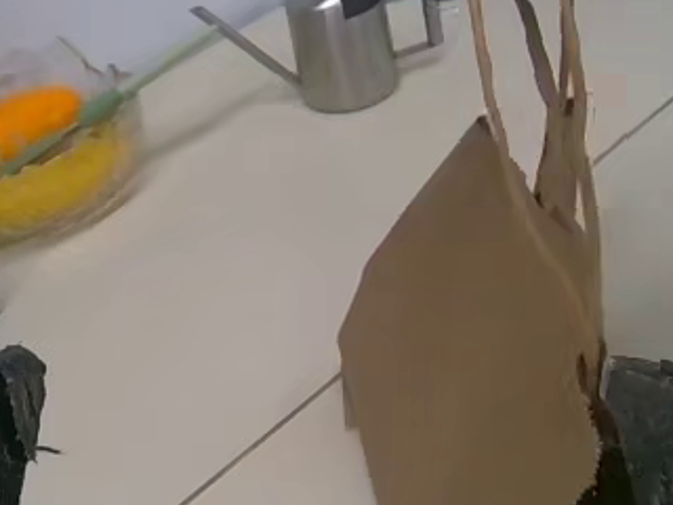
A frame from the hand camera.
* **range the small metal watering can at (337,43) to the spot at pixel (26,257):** 10.4 in.
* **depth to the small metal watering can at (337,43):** 23.5 in.
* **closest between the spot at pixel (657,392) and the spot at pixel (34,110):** The spot at pixel (657,392).
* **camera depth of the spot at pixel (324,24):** 23.2 in.
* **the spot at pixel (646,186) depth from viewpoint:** 18.9 in.
